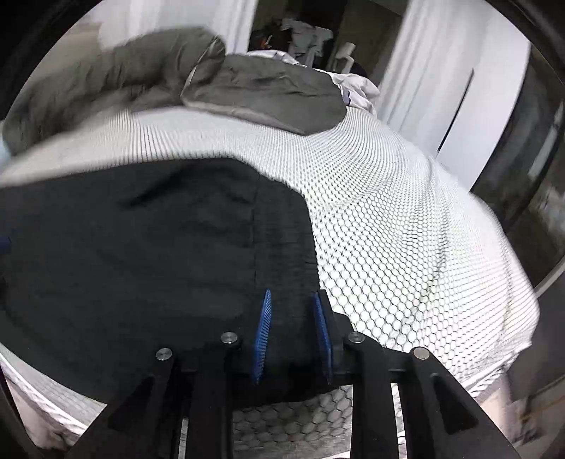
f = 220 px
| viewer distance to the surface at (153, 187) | 0.202 m |
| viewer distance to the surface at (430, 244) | 0.288 m |
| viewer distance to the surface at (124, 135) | 0.355 m |
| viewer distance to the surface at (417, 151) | 0.649 m |
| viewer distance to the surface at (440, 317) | 0.202 m |
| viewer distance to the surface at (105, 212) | 0.168 m |
